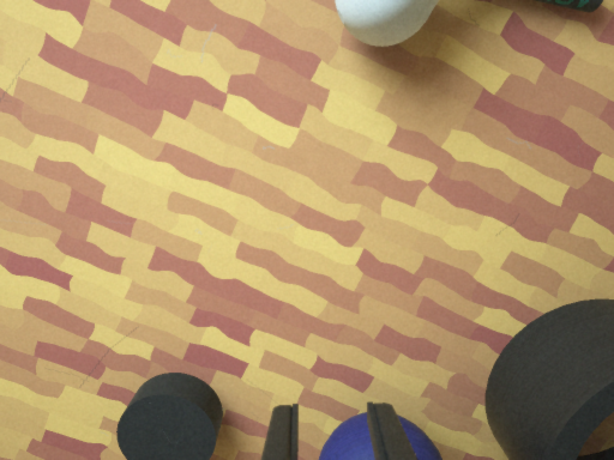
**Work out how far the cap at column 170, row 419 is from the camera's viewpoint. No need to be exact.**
about 18 cm

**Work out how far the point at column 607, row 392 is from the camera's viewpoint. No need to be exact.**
about 14 cm

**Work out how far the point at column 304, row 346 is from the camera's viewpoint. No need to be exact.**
about 19 cm

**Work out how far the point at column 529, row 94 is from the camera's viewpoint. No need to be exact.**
about 16 cm

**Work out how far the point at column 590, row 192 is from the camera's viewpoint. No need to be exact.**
about 17 cm

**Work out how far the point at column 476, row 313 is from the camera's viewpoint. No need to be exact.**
about 19 cm

